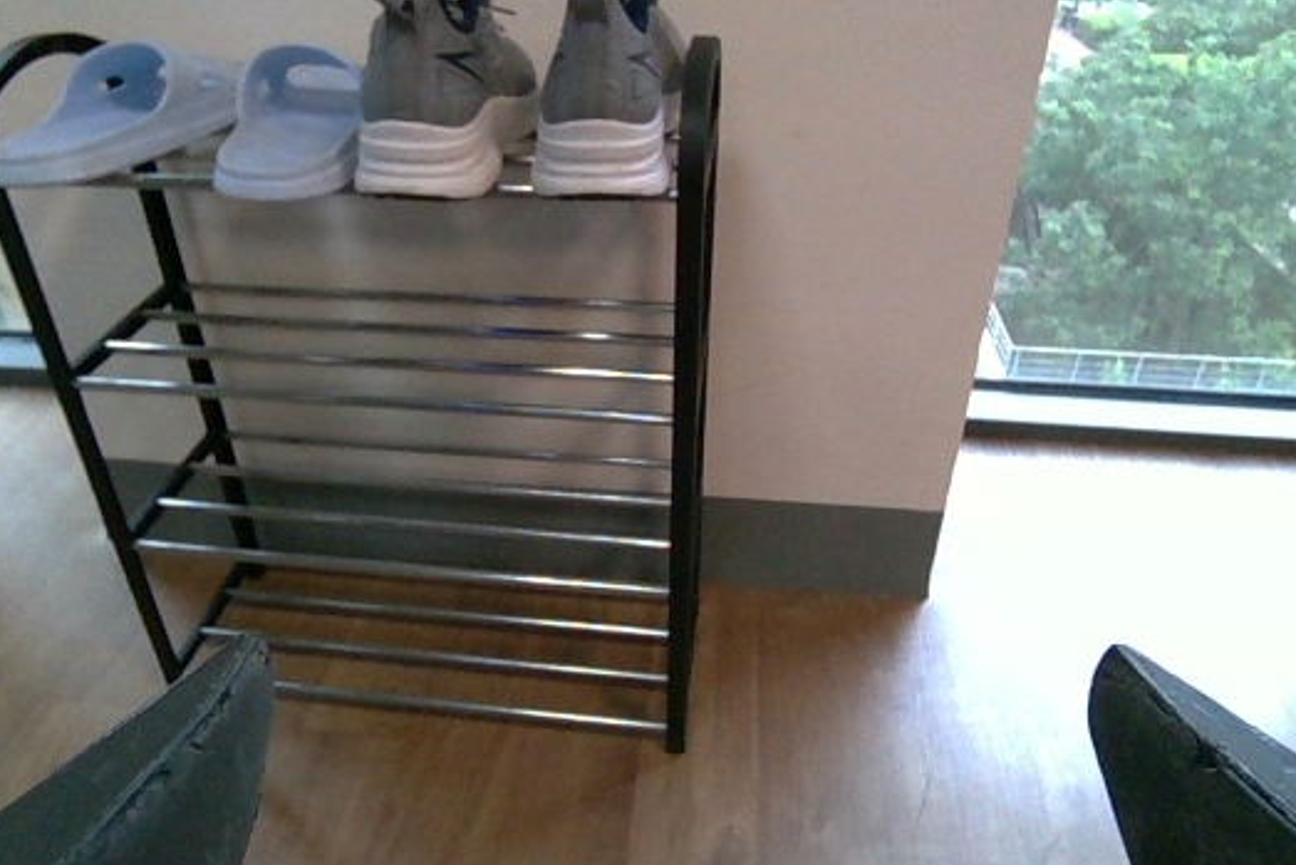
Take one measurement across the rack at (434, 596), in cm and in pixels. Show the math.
Real size: about 51.5 cm
Opposite edges: (49, 367), (705, 395)
Size in pixels = sqrt((705 - 49)^2 + (395 - 367)^2) = 657 px
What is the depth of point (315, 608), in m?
1.058
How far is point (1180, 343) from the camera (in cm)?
120.6
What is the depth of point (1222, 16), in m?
1.010
